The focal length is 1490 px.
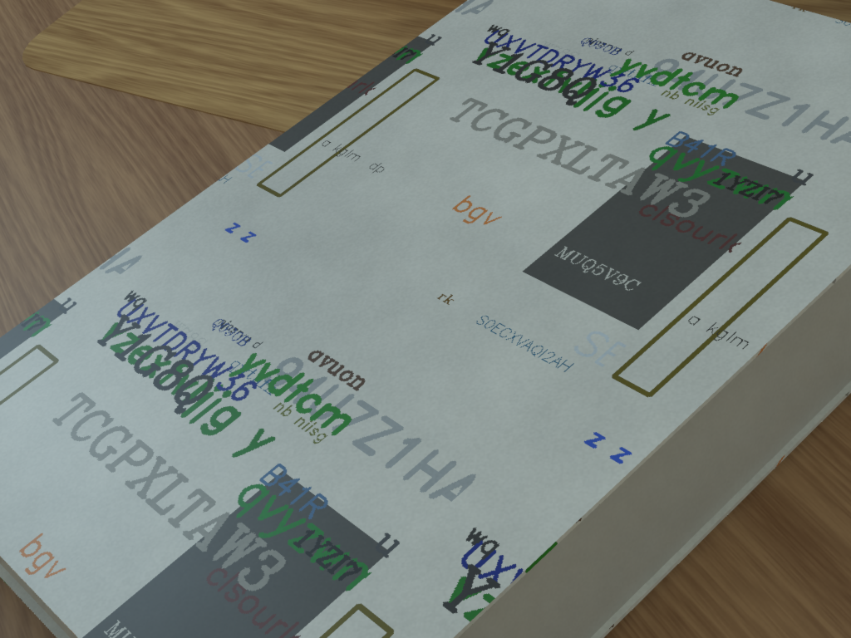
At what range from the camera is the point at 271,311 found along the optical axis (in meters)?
0.340

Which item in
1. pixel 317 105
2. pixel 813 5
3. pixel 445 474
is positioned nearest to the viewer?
pixel 445 474

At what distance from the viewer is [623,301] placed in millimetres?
311

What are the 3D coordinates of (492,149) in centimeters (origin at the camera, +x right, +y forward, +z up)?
(1.6, 36.3, 4.2)

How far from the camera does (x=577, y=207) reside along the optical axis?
33.8cm

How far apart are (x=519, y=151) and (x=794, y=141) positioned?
0.065 meters

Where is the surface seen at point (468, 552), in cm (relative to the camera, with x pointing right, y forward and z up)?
(0.8, 27.3, -4.3)

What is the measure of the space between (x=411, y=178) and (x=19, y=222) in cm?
15.8

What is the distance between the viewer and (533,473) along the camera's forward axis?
282 millimetres

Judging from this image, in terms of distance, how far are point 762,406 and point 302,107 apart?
0.700 ft

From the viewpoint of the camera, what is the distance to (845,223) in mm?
310

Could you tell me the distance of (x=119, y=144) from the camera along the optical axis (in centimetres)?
48.1

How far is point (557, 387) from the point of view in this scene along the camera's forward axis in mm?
297

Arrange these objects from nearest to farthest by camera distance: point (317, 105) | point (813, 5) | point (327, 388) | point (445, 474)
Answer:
point (445, 474) → point (327, 388) → point (813, 5) → point (317, 105)

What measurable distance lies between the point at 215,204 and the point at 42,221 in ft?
0.342

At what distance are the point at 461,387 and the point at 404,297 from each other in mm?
34

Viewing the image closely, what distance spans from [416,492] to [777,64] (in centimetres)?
14.6

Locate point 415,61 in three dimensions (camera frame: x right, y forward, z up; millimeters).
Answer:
(-3, 402, 70)

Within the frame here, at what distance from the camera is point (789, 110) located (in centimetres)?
34.3

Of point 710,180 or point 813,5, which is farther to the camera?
point 813,5

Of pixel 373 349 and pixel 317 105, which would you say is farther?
pixel 317 105

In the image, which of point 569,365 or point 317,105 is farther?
point 317,105

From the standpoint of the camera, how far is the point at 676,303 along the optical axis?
30.6cm
